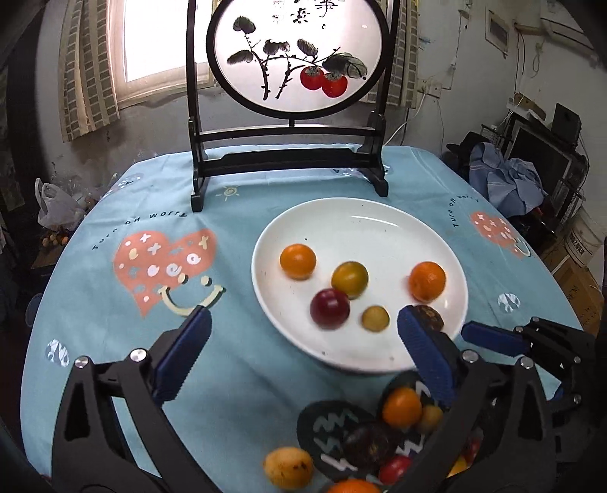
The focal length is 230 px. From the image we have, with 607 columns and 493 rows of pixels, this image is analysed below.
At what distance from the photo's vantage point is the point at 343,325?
0.710 ft

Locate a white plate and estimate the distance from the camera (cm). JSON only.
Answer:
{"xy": [379, 224], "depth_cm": 33.6}

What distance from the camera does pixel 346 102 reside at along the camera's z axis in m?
0.340

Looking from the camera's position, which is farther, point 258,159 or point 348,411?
point 258,159

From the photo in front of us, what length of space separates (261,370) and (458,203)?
0.464 meters

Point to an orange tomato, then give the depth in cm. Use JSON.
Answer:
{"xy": [298, 261], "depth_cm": 24.2}

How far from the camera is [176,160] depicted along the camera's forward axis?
0.490 meters

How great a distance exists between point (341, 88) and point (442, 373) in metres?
0.399

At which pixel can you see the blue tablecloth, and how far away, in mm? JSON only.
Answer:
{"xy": [152, 212], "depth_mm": 335}

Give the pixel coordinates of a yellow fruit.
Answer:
[288,467]

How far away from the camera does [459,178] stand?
0.502m

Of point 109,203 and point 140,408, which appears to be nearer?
point 140,408

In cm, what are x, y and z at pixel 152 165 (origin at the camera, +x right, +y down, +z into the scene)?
(-37.9, -18.9, 47.4)

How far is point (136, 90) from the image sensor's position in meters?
0.663

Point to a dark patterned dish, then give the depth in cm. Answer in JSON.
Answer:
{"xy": [334, 425], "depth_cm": 14.8}

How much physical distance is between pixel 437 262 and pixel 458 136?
1260 mm

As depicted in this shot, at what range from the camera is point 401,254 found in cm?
29.8

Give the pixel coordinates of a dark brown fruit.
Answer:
[431,316]

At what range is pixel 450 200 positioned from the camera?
0.411m

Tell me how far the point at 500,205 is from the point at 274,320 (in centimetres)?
105.9

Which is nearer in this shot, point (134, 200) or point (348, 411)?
point (348, 411)

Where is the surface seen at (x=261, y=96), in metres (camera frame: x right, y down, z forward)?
(-0.070, -0.244, 0.335)

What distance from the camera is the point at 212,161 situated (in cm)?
38.1
